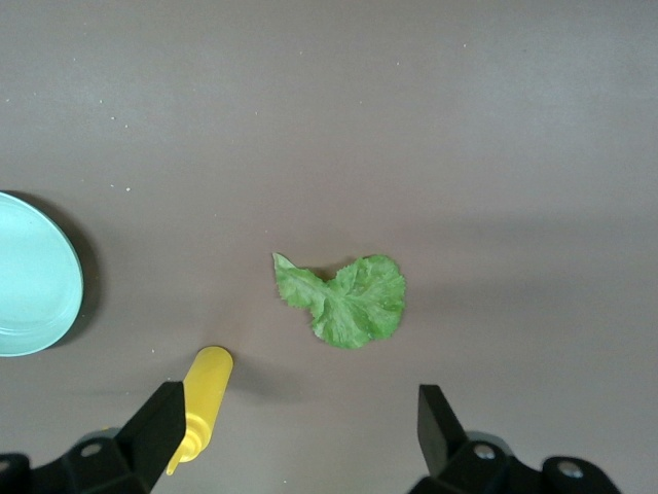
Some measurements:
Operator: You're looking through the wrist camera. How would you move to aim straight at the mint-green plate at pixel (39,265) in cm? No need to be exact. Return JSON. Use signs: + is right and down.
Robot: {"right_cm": -33, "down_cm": -1}
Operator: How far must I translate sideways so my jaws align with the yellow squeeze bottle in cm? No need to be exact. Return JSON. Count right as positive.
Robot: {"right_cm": -12}
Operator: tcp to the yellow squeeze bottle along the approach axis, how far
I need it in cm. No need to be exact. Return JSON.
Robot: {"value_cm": 26}
